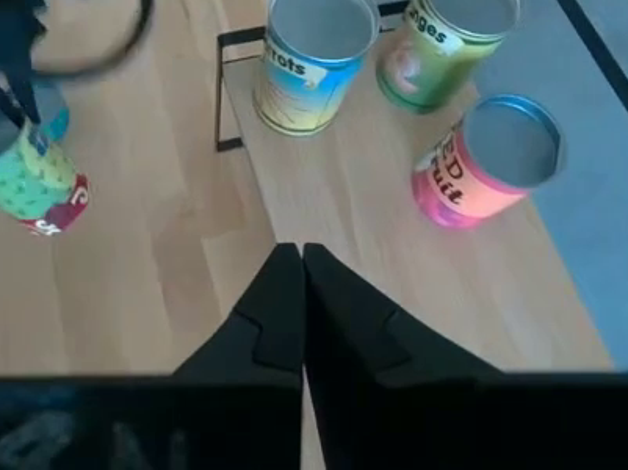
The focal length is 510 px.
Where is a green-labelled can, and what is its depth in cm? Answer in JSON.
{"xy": [447, 32], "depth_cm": 31.7}
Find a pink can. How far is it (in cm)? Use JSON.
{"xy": [487, 165], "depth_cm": 29.6}
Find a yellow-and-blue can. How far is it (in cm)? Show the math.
Pixel: (309, 55)
Endpoints: (263, 44), (363, 62)
Size in the image = √((363 − 263)² + (62 − 44)²) = 102 px
Physical size ≈ 6.3 cm
Depth = focal length × physical size ÷ size in the image = 510 × 6.3 ÷ 102 = 31.5 cm
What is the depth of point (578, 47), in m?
1.702
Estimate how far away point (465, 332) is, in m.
0.339
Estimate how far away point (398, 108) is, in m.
0.400
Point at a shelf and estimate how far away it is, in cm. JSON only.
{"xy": [401, 188], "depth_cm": 37.4}
